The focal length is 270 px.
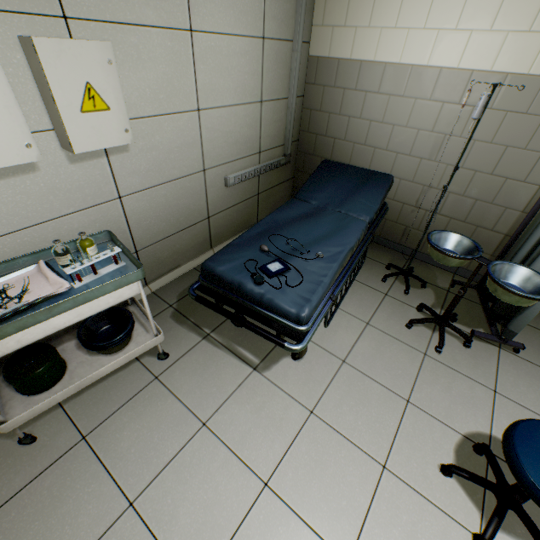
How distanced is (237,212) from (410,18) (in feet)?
7.72

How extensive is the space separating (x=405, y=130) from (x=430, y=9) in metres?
0.91

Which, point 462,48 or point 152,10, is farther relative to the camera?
point 462,48

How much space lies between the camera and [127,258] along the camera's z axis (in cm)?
168

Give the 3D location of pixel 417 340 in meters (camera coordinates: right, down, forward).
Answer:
(1.28, 0.61, 2.37)

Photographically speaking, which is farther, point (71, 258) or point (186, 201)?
point (186, 201)

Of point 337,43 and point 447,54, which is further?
point 337,43

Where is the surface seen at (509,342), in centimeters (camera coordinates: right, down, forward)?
(200, 61, 228)

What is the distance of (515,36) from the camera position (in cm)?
207

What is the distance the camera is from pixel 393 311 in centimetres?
262

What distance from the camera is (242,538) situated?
4.42 feet

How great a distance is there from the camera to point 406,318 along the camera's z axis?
2.56 m

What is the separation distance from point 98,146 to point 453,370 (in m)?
2.95

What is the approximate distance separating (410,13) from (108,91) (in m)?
2.59

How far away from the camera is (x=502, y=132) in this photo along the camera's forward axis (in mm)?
2367

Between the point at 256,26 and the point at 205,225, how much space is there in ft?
5.83

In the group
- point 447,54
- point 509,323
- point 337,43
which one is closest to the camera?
point 509,323

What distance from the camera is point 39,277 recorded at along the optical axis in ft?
4.86

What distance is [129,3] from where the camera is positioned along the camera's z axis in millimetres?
1573

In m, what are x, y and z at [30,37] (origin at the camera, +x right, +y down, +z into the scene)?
(-1.11, -1.07, 1.25)

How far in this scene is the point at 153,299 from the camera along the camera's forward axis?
255 cm

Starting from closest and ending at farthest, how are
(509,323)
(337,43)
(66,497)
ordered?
(66,497), (509,323), (337,43)

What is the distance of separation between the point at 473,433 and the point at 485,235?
1.95 metres
